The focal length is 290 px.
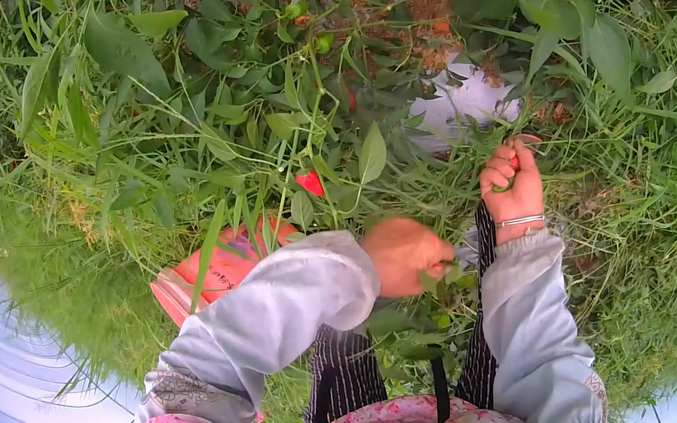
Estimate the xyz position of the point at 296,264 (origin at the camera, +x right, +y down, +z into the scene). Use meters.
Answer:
(-0.040, 0.051, 0.276)

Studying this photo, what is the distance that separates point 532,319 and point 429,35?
0.464 metres

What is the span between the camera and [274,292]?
0.794 ft

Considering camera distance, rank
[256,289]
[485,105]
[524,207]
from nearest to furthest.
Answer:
[256,289] < [524,207] < [485,105]

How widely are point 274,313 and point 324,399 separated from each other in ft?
1.009

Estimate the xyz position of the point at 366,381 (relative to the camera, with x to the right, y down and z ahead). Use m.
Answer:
(0.042, 0.303, 0.455)

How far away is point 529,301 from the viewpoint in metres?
0.250

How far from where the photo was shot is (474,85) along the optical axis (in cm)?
45.5

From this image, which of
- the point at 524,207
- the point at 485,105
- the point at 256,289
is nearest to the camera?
the point at 256,289

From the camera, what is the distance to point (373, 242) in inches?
10.88

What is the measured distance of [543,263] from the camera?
0.246m

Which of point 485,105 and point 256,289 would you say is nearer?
point 256,289

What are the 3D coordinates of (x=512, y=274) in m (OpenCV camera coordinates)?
(0.181, 0.071, 0.264)

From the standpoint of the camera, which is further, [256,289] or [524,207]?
[524,207]

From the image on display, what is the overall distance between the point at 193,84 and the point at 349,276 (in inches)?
10.24

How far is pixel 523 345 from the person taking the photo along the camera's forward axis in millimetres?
241

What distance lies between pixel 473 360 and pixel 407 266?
277mm

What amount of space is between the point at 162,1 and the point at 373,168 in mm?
357

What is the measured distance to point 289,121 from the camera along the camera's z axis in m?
0.265

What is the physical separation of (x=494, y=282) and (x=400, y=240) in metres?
0.125

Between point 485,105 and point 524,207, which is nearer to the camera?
point 524,207

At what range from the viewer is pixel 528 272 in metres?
0.252

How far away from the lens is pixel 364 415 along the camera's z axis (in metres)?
0.400
